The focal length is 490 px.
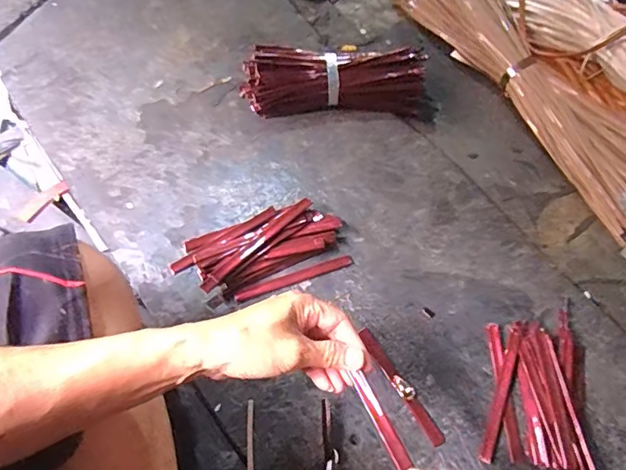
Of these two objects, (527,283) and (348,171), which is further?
(348,171)

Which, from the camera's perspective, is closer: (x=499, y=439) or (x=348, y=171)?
(x=499, y=439)

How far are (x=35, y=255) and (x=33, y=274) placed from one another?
0.016 metres

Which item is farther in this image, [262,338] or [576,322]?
[576,322]

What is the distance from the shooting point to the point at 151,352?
36.0 centimetres

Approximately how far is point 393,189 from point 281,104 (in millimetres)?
196

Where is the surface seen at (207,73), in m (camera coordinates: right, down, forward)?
(-0.155, -0.237, 0.721)

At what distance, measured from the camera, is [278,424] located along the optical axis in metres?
0.519

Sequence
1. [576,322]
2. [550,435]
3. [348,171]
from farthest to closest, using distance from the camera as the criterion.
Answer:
[348,171] → [576,322] → [550,435]

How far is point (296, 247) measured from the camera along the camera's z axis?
1.937ft

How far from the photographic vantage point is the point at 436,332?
570 mm

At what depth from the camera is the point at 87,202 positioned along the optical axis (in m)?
0.630

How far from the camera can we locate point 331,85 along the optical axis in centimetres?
67.5

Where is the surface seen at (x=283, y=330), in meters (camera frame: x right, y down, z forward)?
(-0.024, 0.076, 0.392)

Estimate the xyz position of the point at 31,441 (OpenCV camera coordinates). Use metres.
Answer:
(-0.187, 0.137, 0.328)

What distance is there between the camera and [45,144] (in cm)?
66.8

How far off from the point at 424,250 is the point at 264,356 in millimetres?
298

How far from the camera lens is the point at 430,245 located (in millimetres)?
614

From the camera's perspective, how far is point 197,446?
521 millimetres

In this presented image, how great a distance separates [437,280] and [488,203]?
0.129 m

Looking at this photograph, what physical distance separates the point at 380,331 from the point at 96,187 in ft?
1.327

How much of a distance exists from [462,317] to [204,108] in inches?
17.76

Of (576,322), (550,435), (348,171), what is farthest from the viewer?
(348,171)
